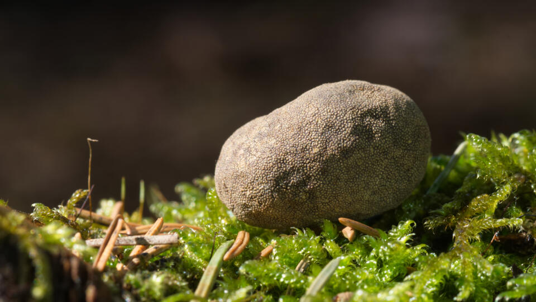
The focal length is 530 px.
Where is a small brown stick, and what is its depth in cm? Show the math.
Pixel: (138, 241)
Endpoints: (85, 242), (178, 239)
Size in pixels = sqrt((178 - 85)^2 + (242 - 239)^2) = 93 px
Real size ≈ 1.3 cm
Depth = focal length * real size / size in pixels = 530 * 1.3 / 93 = 7.4 cm
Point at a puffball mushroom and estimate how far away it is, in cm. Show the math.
Pixel: (325, 157)
Endpoints: (216, 188), (427, 127)
Size in pixels = sqrt((427 - 216)^2 + (188 - 127)^2) = 220 px
Real size ≈ 3.4 cm
Depth = focal length * real size / size in pixels = 530 * 3.4 / 220 = 8.2 cm
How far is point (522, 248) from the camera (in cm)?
8.1
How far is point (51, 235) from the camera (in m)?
0.060
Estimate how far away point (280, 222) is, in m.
0.083
